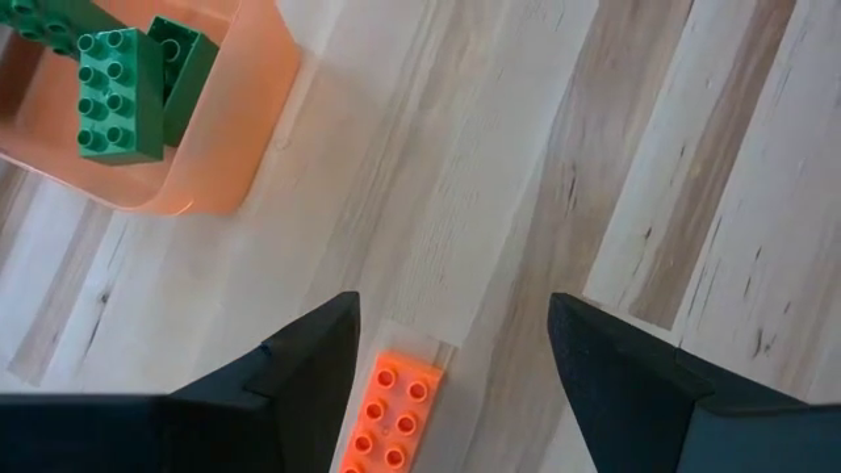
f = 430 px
Pointing the fingers straight at the red-orange block calls for a shift of 0.03 m to the left and 0.09 m down.
The camera is separated from the red-orange block by 0.20 m.
